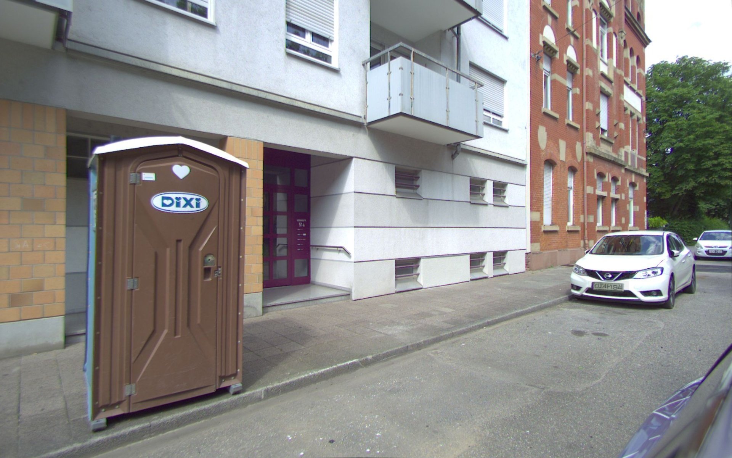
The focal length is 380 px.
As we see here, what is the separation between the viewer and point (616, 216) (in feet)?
63.1

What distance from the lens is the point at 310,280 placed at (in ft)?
28.7

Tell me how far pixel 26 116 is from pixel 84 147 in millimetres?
1570

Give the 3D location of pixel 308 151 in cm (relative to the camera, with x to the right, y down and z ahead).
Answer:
(-100, -134, 720)

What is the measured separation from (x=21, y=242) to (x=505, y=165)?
11.4 meters

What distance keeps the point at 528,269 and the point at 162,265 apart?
39.5ft

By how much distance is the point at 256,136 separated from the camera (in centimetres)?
626

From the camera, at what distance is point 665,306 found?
294 inches

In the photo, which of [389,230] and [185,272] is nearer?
[185,272]

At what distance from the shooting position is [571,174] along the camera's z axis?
618 inches

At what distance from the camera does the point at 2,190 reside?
4227 millimetres

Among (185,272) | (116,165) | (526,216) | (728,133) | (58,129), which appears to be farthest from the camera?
(728,133)

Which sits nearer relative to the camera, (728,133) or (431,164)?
(431,164)

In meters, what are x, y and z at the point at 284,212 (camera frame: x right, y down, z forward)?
(-1.69, -0.25, 8.35)

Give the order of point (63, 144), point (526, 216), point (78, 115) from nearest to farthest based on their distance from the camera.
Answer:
1. point (63, 144)
2. point (78, 115)
3. point (526, 216)

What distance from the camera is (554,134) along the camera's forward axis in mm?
14048

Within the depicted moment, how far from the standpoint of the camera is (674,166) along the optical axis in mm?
34157

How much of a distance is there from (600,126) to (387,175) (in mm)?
13961

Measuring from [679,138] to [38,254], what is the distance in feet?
139

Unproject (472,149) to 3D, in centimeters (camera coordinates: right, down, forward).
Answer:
(306, -199, 1045)

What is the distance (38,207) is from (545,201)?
1425cm

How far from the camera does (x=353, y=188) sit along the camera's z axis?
7.71 metres

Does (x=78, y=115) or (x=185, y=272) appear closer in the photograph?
(x=185, y=272)
